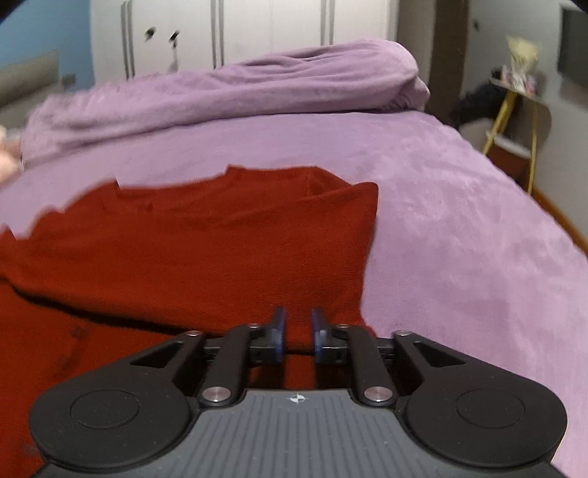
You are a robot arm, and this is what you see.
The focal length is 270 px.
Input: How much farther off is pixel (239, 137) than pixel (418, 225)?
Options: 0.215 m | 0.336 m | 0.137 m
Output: 0.215 m
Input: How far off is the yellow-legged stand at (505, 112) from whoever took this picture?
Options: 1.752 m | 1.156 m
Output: 1.156 m
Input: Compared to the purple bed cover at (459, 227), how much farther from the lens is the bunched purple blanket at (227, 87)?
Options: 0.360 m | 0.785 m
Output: 0.360 m
